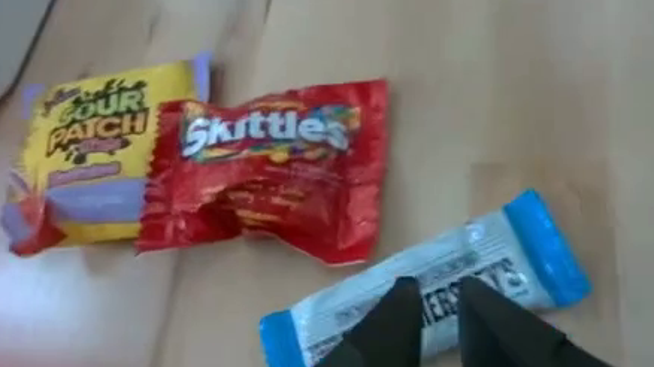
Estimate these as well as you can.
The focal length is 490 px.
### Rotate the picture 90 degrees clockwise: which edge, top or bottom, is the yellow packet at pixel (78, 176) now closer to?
top

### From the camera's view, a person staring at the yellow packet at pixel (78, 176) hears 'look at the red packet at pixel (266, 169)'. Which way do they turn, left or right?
right

